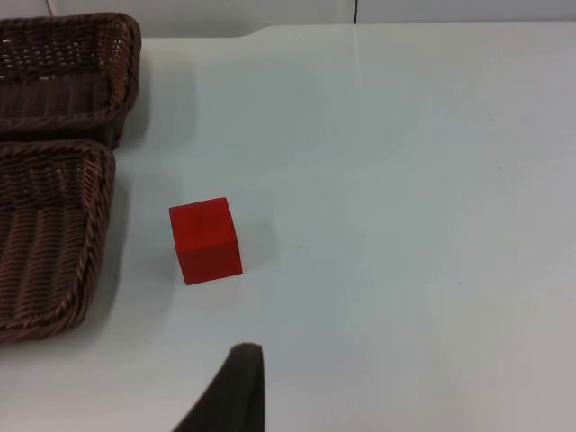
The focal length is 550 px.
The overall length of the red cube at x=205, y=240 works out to 6.8 cm.
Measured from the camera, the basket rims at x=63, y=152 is 48.0 cm away.
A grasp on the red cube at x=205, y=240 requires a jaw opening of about 4.8 cm.
